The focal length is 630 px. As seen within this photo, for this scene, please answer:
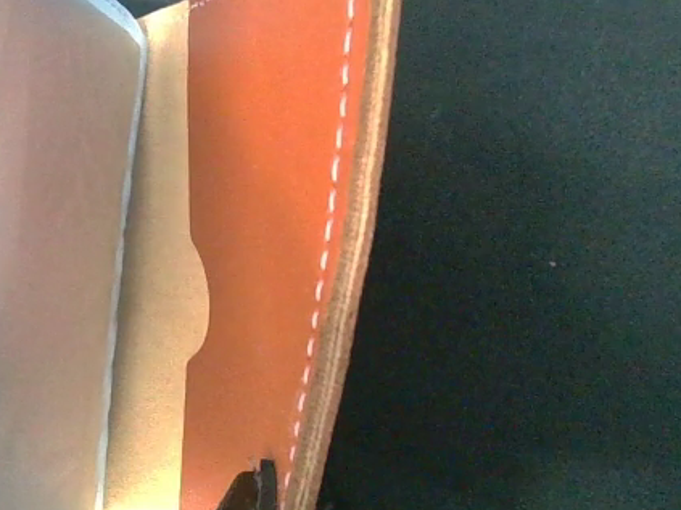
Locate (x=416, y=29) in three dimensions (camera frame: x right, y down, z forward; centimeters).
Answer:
(1.2, -3.7, 10.8)

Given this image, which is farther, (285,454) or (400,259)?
(400,259)

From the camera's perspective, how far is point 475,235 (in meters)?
0.104

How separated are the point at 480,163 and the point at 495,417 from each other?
40mm

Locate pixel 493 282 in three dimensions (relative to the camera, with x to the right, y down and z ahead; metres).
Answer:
(0.024, 0.004, 0.102)

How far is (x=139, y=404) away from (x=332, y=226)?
63 millimetres

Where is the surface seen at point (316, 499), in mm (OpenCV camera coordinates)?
(-3, 31, 78)

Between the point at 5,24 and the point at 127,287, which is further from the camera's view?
the point at 127,287

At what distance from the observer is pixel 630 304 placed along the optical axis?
9.6 cm

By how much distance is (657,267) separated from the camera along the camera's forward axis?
0.313ft

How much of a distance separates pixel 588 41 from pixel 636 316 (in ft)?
0.136

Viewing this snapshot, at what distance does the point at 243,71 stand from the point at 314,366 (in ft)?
0.176

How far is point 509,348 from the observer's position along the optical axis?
10.1 centimetres

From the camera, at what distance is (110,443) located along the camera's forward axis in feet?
0.405

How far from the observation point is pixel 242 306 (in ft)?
0.352

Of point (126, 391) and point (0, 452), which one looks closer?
point (0, 452)

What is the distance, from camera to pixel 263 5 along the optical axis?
0.105 meters

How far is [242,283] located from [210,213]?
17 millimetres

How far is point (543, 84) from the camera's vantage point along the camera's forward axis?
0.102 m

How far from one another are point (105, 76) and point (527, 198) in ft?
0.250

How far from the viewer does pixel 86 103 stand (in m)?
0.108
